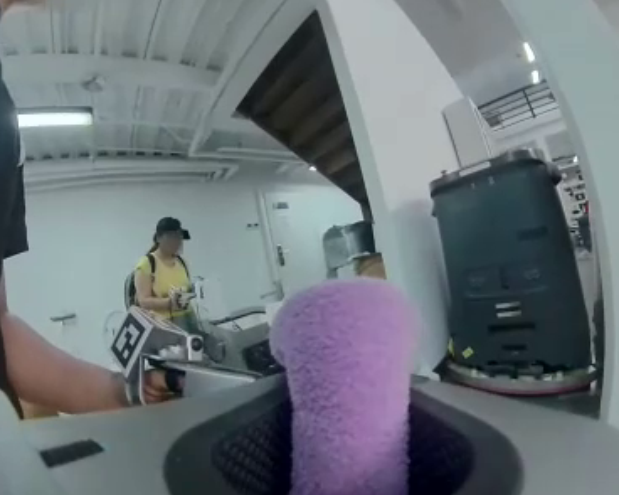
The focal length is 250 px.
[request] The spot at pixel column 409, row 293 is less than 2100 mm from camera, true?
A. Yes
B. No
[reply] A
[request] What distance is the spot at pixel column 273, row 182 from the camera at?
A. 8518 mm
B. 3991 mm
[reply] B
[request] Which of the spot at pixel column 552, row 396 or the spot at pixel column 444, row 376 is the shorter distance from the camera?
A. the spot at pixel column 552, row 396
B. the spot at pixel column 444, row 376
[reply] A
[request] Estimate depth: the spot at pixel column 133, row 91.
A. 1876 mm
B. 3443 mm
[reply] A
